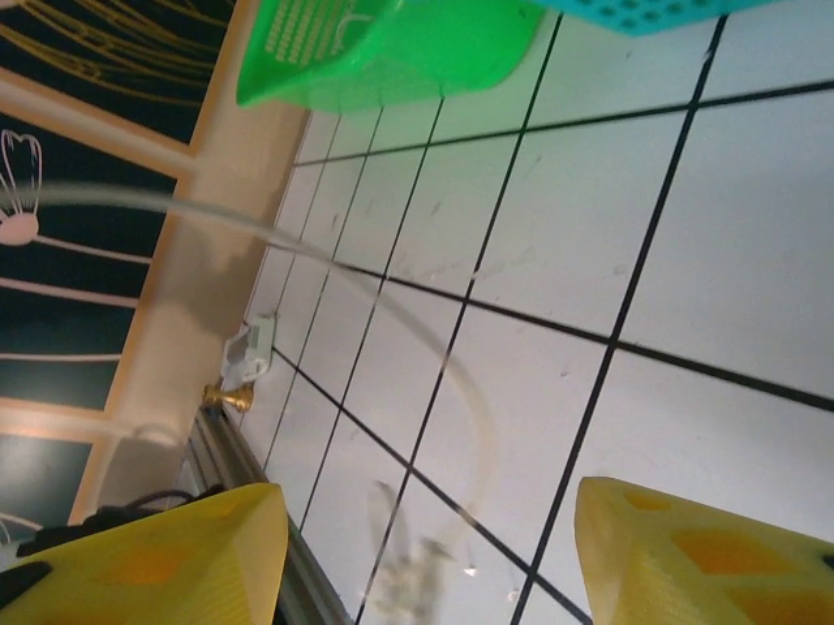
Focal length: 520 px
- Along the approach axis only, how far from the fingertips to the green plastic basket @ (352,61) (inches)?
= 8.8
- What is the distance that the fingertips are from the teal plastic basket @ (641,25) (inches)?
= 8.5
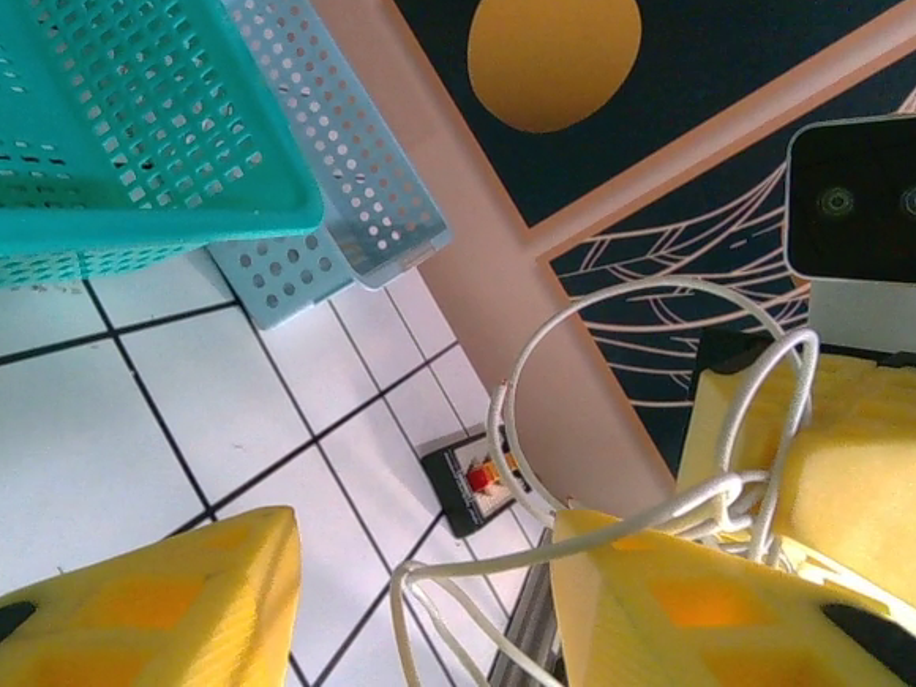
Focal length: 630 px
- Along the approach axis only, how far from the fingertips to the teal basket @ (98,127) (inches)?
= 11.2
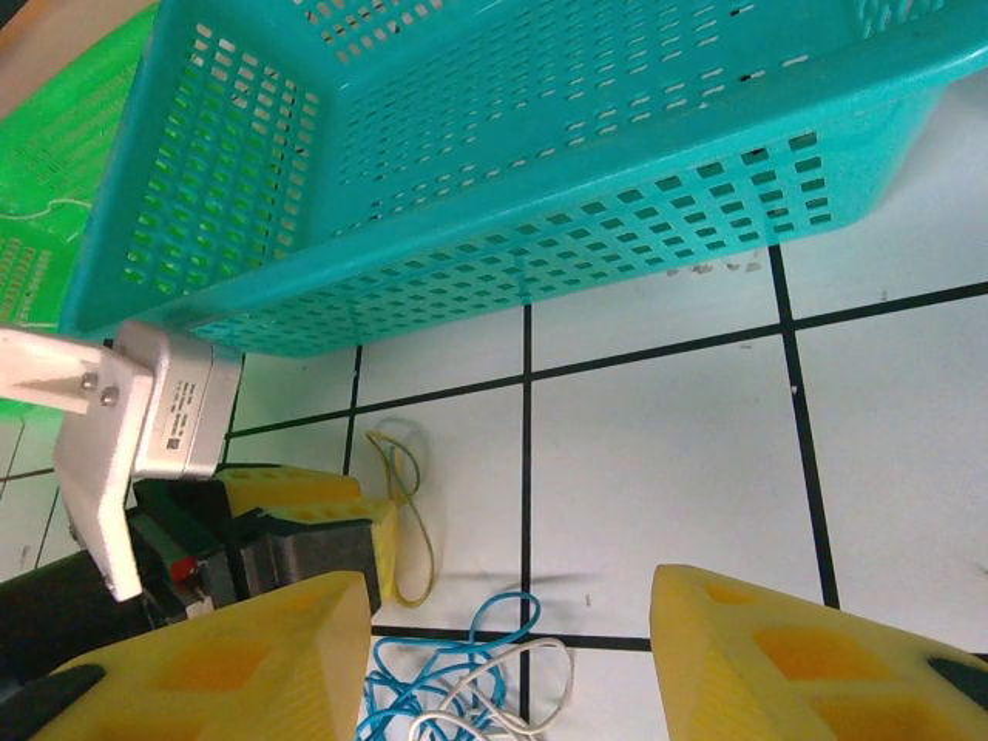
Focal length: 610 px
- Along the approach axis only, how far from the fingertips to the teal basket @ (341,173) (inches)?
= 12.5
